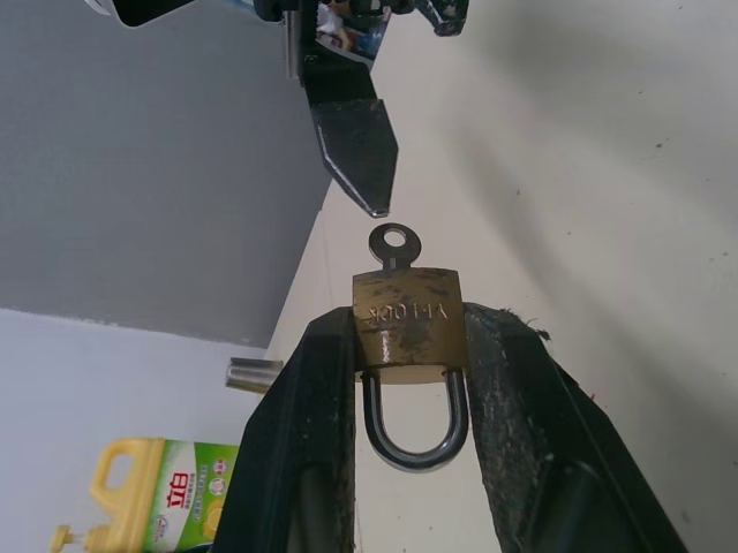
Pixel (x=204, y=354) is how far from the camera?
83.9 centimeters
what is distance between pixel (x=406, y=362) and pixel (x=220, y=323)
81.0 centimeters
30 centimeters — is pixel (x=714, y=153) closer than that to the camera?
Yes
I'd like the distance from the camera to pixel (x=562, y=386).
6.8 centimeters
